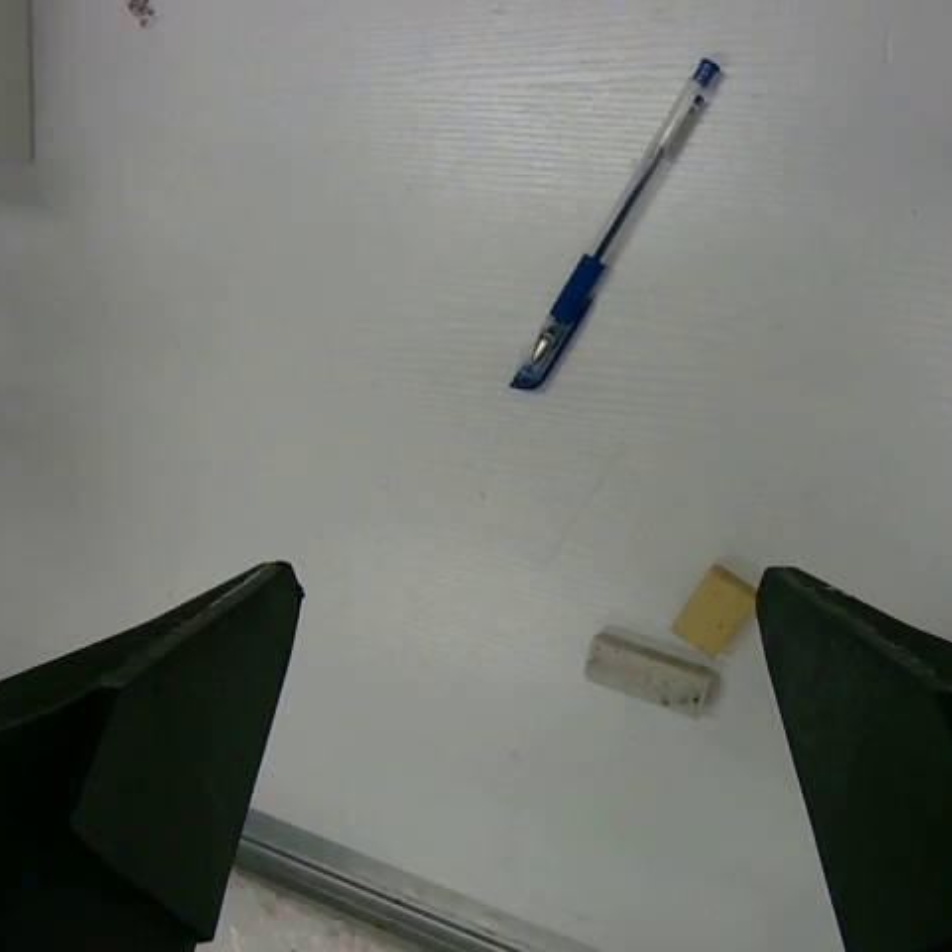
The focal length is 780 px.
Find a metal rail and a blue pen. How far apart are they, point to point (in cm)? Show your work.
Metal rail: pixel (371, 893), depth ≈ 43.6 cm
Blue pen: pixel (609, 229), depth ≈ 31.6 cm
Gap across the image ≈ 35.6 cm
Depth gap = 43.6 − 31.6 = 12.0 cm
Straight-line distance = √(gap across the image² + depth gap²) = √(35.6² + 12.0²) = 37.6 cm
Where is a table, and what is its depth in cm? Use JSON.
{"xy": [530, 586], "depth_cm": 36.1}
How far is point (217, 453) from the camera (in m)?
0.42
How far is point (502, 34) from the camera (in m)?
0.32
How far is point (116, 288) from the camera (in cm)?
42.8
